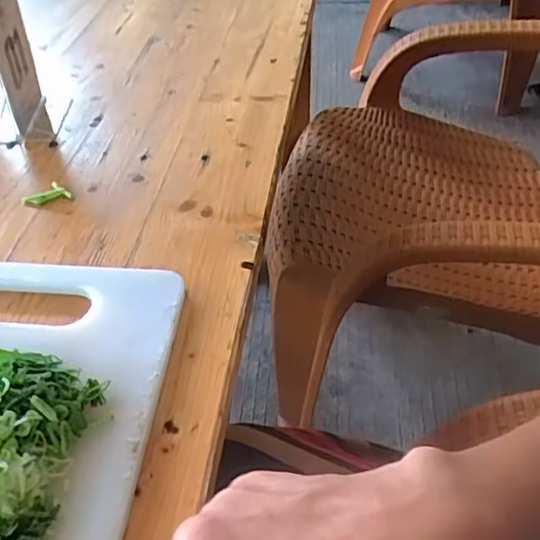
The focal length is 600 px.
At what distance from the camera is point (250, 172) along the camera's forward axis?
498 millimetres

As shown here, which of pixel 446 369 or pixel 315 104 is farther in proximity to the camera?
pixel 315 104

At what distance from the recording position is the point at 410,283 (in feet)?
2.689

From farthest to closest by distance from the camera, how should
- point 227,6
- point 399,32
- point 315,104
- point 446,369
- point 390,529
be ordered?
point 399,32
point 315,104
point 446,369
point 227,6
point 390,529

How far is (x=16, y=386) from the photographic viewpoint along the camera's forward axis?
31.5cm

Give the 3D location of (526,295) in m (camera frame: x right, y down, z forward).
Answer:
(0.348, 0.034, 0.838)

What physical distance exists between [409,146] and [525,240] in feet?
1.500

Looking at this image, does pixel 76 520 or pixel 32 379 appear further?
pixel 32 379

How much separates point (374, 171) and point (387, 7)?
836mm

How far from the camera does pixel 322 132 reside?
101.9 cm

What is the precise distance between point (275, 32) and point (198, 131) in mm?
213

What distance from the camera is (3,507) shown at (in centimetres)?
27.9

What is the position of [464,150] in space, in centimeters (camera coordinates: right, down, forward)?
(33.7, -20.7, 104.6)

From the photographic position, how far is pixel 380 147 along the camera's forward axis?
102.9cm

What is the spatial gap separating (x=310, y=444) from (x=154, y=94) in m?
0.362

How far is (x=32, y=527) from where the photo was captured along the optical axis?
0.280 m

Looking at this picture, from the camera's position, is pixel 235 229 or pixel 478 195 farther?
pixel 478 195

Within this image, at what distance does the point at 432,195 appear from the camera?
0.994 m

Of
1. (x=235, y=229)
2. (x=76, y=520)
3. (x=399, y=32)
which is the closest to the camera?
(x=76, y=520)

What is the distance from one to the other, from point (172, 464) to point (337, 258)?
0.527 metres

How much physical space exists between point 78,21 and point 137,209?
376 millimetres

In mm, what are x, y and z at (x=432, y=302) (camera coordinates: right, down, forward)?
(207, 41, 780)

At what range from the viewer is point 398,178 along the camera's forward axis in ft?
3.293
